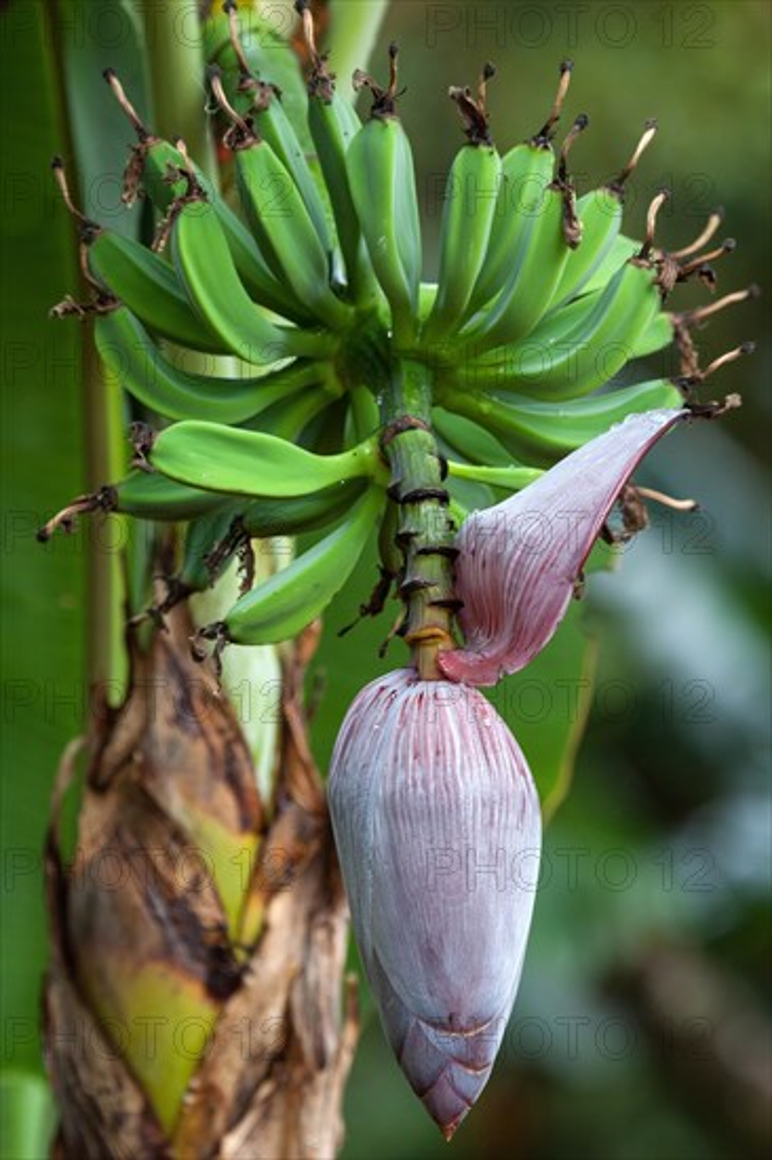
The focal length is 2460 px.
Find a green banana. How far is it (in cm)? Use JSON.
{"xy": [389, 203], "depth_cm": 109.1}
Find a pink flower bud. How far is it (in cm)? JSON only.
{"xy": [435, 876], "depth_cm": 92.6}
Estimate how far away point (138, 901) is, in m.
1.240
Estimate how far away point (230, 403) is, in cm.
112.7
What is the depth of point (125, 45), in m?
1.313
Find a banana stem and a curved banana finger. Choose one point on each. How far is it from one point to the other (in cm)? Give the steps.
Banana stem: at (418, 515), depth ≈ 101.2 cm
Curved banana finger: at (467, 214), depth ≈ 109.5 cm
Gap across the image ≈ 13.8 cm
Depth gap = 109.5 - 101.2 = 8.3 cm
Distance = sqrt(gap across the image^2 + depth gap^2) = sqrt(13.8^2 + 8.3^2) = 16.1 cm
